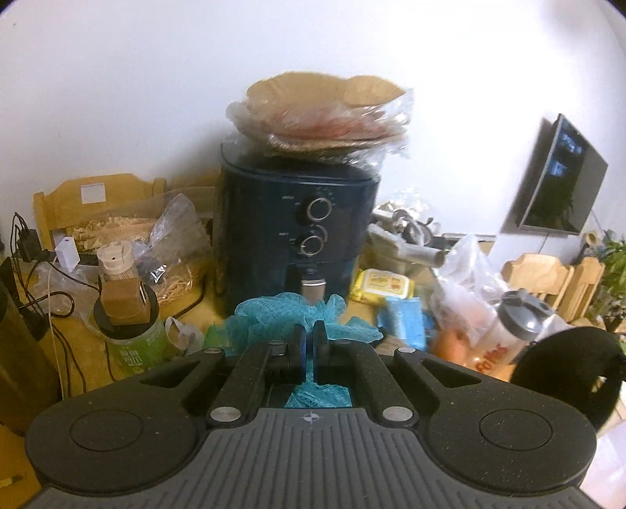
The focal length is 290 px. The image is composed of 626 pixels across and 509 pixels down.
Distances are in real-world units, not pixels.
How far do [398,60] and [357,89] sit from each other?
47.6 centimetres

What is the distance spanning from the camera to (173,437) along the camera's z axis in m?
0.044

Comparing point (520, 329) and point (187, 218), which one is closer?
point (520, 329)

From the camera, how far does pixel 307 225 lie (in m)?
0.365

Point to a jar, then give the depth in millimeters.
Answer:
(133,333), 300 millimeters

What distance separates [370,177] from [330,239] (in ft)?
0.334

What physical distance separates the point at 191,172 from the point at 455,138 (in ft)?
2.502

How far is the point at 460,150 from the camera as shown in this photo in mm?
800

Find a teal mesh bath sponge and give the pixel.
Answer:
(290, 315)

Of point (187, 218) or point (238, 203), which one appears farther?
point (187, 218)

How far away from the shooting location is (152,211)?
23.04 inches

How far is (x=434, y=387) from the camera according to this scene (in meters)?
0.065

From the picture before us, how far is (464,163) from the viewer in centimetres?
83.4

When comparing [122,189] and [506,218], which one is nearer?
[122,189]

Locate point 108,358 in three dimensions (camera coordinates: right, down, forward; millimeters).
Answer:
(-317, 155, 355)

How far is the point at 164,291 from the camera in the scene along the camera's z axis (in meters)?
0.464

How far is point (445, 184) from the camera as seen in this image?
2.839 feet

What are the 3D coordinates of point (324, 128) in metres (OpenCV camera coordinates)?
(0.014, -0.132, 0.273)

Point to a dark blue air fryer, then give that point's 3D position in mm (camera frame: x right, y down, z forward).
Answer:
[297, 231], at (-16, -35, 366)

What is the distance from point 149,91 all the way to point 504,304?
0.797 meters
